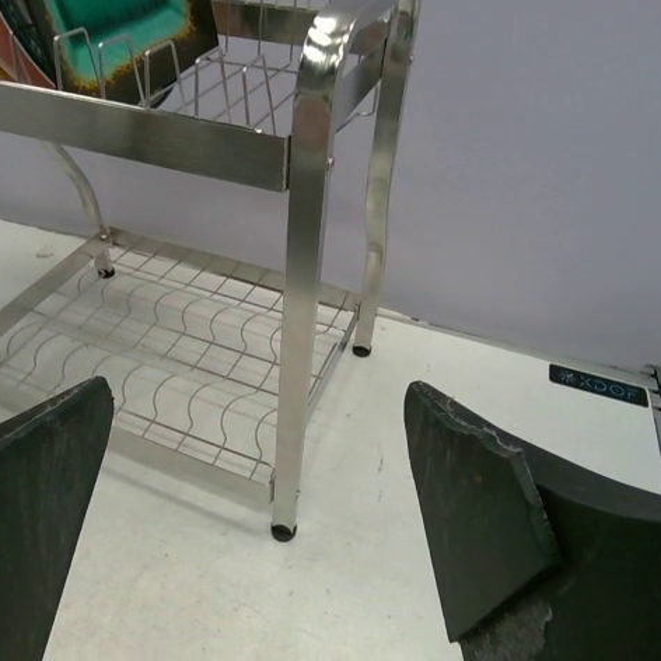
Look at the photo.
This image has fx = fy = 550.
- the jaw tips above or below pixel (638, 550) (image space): Above
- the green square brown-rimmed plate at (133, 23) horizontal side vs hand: Left
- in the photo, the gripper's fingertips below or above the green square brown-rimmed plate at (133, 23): Below
